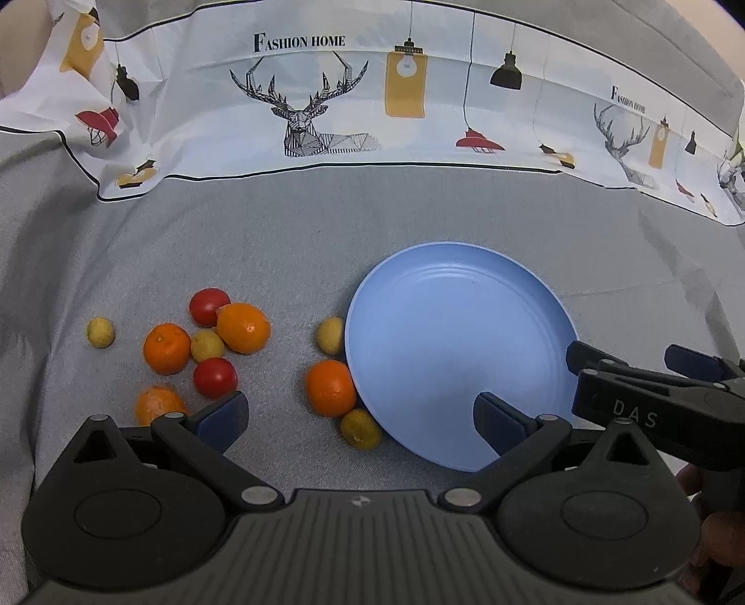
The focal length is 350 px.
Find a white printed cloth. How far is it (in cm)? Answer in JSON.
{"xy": [373, 93], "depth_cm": 43.7}
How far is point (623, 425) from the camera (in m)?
0.074
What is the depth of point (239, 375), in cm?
24.6
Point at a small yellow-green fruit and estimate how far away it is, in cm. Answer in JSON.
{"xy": [360, 429], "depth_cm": 21.4}
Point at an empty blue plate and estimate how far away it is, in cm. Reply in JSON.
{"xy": [447, 326], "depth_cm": 28.1}
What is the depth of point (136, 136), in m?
0.379
